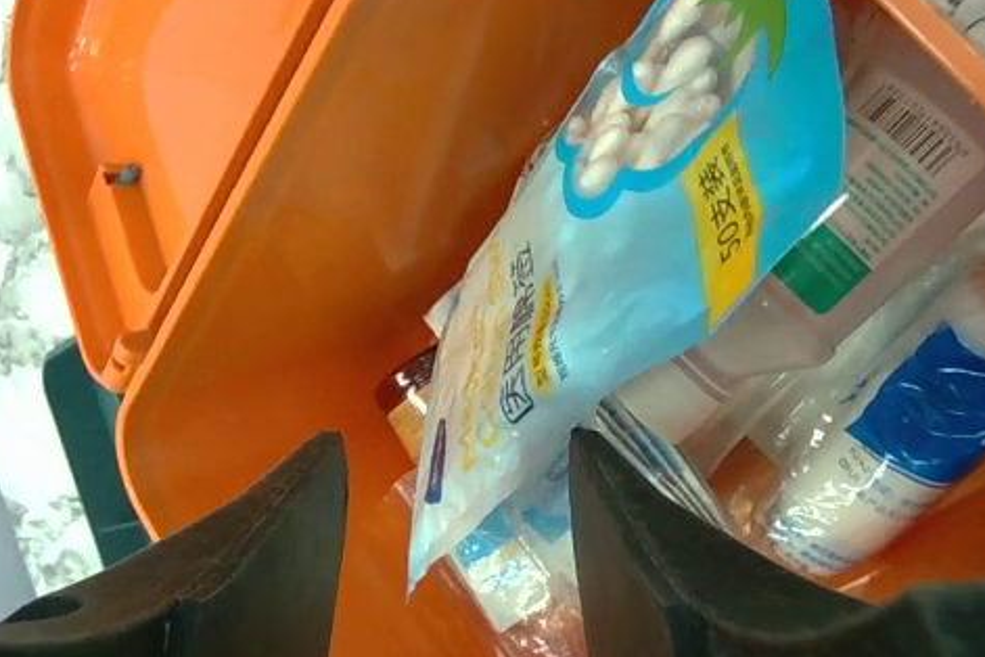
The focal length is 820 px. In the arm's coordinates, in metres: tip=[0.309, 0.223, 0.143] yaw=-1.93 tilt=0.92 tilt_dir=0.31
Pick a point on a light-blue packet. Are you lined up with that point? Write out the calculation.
Light-blue packet: pixel (689, 166)
Where the gripper would land if lowered straight down: (491, 437)
Offset right in the picture ≈ 0.038 m
Offset up in the picture ≈ 0.050 m
Picture right, in the arm's axes = (cos(yaw), sin(yaw)) = (cos(-1.93), sin(-1.93)) = (-0.352, -0.936)
Picture up, in the arm's axes = (-sin(yaw), cos(yaw)) = (0.936, -0.352)
Move = offset right * picture right + offset up * picture up = 0.038 * (-0.352, -0.936) + 0.050 * (0.936, -0.352) = (0.033, -0.053) m
Goal = tip + move = (0.309, 0.223) + (0.033, -0.053) = (0.342, 0.170) m
Length of the move = sqrt(0.033^2 + (-0.053)^2) = 0.062 m
Lined up (within 0.02 m)? 0.062 >= 0.02, so no
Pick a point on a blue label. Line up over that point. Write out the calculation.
Blue label: pixel (950, 402)
Where the gripper would land if lowered straight down: (491, 437)
Offset right in the picture ≈ 0.064 m
Offset up in the picture ≈ 0.000 m
Picture right, in the arm's axes = (cos(yaw), sin(yaw)) = (cos(-1.93), sin(-1.93)) = (-0.352, -0.936)
Picture up, in the arm's axes = (-sin(yaw), cos(yaw)) = (0.936, -0.352)
Move = offset right * picture right + offset up * picture up = 0.064 * (-0.352, -0.936) + 0.000 * (0.936, -0.352) = (-0.023, -0.060) m
Goal = tip + move = (0.309, 0.223) + (-0.023, -0.060) = (0.286, 0.163) m
Length of the move = sqrt((-0.023)^2 + (-0.060)^2) = 0.064 m
Already lined up (within 0.02 m)? 0.064 >= 0.02, so no
